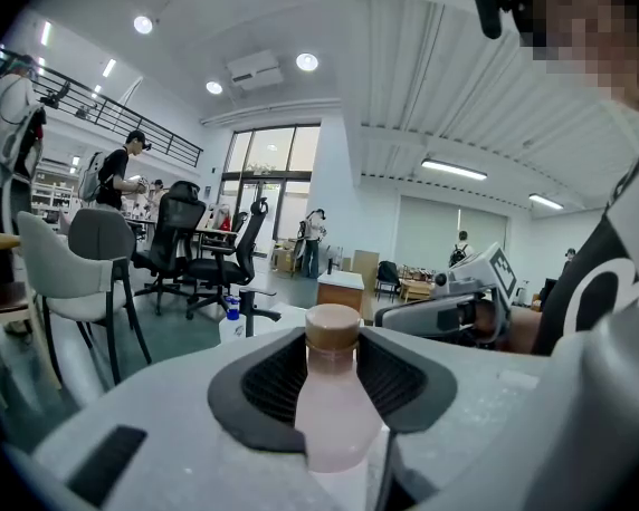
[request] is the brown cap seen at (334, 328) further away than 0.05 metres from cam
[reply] Yes.
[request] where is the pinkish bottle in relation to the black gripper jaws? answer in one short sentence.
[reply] the pinkish bottle is between the black gripper jaws.
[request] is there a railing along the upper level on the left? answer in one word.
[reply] yes
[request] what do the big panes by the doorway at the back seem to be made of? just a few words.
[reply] glass, with dark frames
